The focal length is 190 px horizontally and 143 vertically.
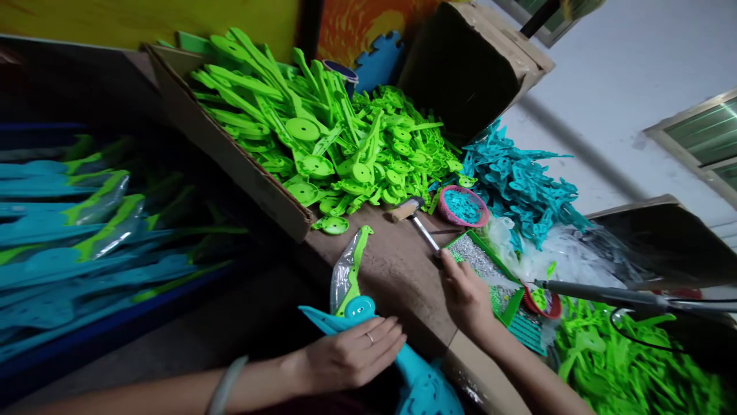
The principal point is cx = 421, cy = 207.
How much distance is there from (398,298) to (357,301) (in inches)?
3.19

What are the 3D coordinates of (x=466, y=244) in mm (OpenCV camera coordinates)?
(117, 126, 481)

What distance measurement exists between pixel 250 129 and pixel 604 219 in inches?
45.00

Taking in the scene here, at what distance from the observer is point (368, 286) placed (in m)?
0.319

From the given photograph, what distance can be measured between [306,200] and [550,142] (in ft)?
6.317

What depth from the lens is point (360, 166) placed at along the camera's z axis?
32.9 centimetres

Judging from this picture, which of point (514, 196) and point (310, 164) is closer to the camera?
point (310, 164)

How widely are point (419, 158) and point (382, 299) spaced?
15.13 inches

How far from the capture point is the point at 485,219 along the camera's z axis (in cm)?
53.1

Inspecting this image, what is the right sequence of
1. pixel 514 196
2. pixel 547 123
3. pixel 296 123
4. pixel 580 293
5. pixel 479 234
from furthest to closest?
pixel 547 123 > pixel 514 196 > pixel 479 234 > pixel 580 293 > pixel 296 123

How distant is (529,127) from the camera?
1626 mm

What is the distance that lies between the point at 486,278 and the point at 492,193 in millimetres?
381

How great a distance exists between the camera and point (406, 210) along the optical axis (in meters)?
0.224

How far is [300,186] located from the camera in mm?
308

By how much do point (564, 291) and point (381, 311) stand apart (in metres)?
0.362

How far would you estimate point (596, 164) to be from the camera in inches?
64.27

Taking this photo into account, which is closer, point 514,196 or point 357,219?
point 357,219

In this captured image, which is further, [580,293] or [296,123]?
[580,293]

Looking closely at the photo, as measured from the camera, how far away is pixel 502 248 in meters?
0.481

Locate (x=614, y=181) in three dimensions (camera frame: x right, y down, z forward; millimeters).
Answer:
(1753, -308, 1695)

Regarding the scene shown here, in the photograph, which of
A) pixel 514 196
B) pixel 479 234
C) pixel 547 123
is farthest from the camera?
pixel 547 123

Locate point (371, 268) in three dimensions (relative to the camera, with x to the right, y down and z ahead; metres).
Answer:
(-0.092, 0.147, 0.342)

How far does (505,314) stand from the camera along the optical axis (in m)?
0.430
